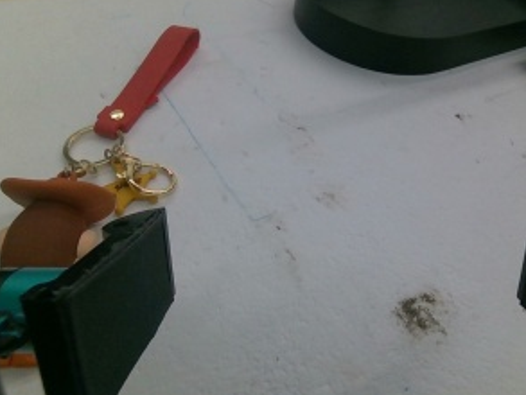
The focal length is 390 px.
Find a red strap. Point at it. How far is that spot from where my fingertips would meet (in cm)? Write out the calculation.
Where the fingertips would meet: pixel (340, 232), depth ≈ 11.4 cm
Red strap: pixel (142, 81), depth ≈ 23.5 cm
Ahead = object depth - fingertip depth = 23.5 - 11.4 = 12.1 cm
Right of the fingertips ≈ -10.9 cm
Down from the fingertips ≈ -8.3 cm
Straight-line distance = sqrt(ahead^2 + right^2 + down^2) = sqrt(12.1^2 + (-10.9)^2 + (-8.3)^2) = 18.3 cm
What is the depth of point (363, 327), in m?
0.168
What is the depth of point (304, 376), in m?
0.152
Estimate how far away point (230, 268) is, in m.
0.176
